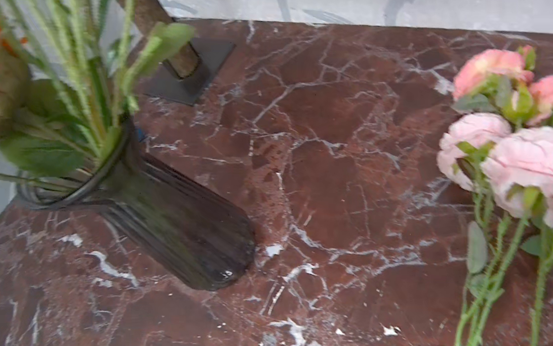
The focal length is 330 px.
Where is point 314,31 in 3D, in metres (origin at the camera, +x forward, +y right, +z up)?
(0.577, 0.068, 0.225)

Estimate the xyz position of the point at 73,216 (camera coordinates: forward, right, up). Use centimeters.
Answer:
(58.4, -32.2, -6.7)

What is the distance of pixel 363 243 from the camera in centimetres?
36.0

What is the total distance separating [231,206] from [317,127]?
16.6 cm

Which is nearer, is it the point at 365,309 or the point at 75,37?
the point at 75,37

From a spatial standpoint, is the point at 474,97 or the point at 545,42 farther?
the point at 545,42

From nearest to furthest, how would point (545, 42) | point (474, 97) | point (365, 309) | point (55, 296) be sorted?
point (365, 309), point (474, 97), point (545, 42), point (55, 296)

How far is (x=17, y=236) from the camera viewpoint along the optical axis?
61.6 cm

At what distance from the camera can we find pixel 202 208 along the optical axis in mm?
337

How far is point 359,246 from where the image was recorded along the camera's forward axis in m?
0.36

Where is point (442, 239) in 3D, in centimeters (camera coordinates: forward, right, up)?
(32.6, 17.4, -6.5)

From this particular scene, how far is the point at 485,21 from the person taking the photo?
0.44 m

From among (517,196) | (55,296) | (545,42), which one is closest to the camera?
(517,196)

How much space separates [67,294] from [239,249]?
289 mm

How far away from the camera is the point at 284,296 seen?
36.9 centimetres

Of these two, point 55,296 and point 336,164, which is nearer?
point 336,164

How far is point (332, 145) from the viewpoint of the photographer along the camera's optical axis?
17.49 inches

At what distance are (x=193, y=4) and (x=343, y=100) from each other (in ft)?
1.51

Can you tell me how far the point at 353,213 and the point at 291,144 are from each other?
5.51 inches

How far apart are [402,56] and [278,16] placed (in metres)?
0.28

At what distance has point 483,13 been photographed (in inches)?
17.30

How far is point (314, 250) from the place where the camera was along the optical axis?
38.1 centimetres

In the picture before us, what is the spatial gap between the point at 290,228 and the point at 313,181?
0.07 m
